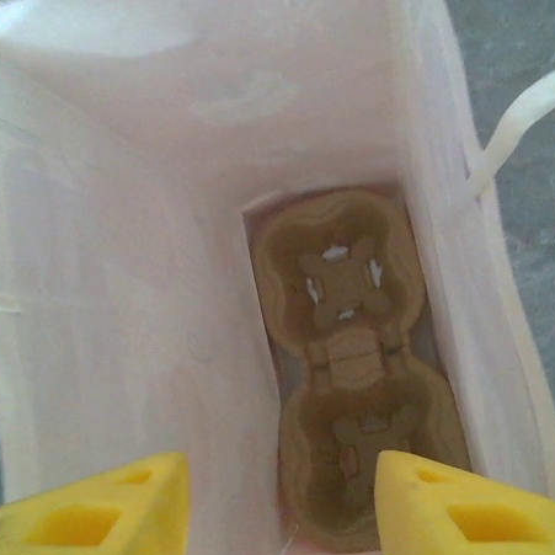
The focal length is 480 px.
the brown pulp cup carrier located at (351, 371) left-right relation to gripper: Right.
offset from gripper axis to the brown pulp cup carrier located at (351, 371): Right: 43 millimetres; down: 104 millimetres.
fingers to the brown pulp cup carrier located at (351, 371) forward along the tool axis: 180 millimetres.
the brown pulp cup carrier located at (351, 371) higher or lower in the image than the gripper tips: Higher.
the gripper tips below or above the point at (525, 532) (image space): Above.
